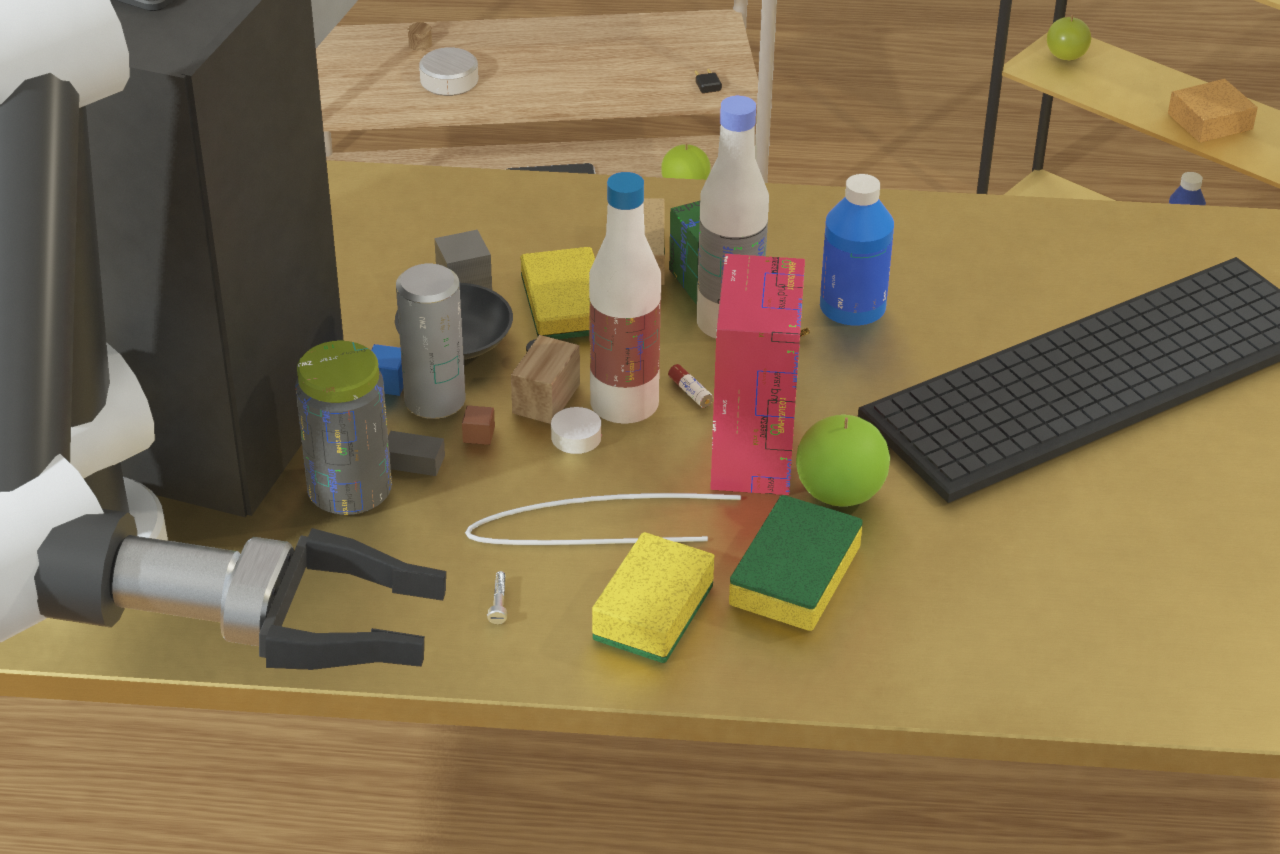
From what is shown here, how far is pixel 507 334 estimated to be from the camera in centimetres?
208.8

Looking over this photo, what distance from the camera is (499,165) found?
11.895ft

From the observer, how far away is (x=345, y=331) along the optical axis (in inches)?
82.26

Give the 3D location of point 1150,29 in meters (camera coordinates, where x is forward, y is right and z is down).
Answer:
(3.981, 0.882, -0.687)

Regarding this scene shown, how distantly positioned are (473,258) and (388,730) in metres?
0.828

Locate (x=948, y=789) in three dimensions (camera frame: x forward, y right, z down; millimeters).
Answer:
(2676, 358, 421)

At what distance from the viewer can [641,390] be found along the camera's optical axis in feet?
6.481

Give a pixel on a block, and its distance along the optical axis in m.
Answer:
(415, 453), 1.933 m

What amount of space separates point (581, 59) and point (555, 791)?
4.054ft

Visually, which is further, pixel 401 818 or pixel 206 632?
pixel 401 818

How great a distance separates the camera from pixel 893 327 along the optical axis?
2100 mm

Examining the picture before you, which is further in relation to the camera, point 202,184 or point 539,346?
point 539,346

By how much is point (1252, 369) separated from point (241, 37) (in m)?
0.939

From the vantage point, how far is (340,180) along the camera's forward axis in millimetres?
2272

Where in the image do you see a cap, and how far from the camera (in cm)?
(576, 430), 196.2 cm

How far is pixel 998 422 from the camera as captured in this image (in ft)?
6.474

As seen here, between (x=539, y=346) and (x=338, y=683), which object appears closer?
(x=338, y=683)

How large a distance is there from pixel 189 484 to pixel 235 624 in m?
0.539

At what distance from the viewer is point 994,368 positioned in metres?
2.029
